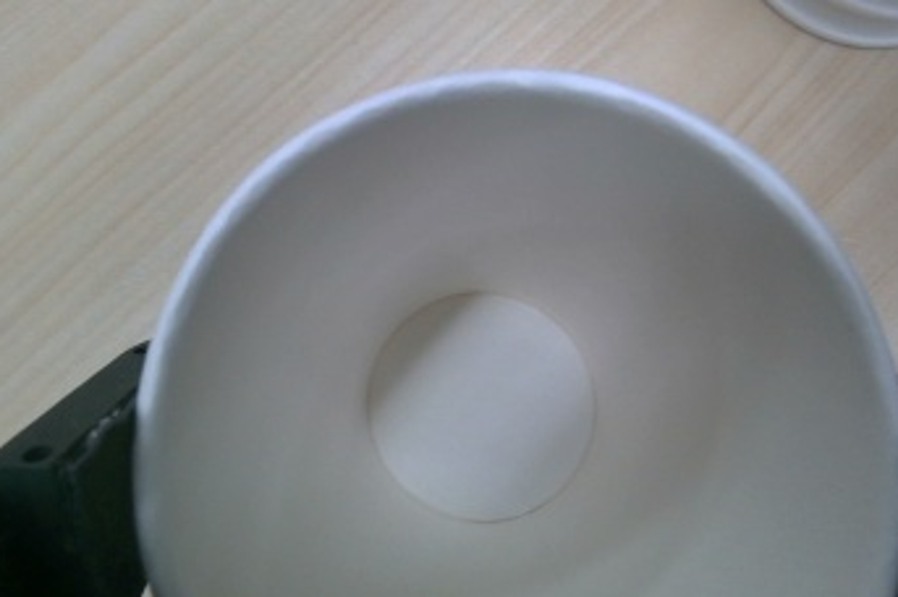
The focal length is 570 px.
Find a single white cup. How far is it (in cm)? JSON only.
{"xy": [519, 380], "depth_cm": 12.0}
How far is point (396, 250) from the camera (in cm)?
9.0
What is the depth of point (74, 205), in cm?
16.9
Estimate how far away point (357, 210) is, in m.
0.075
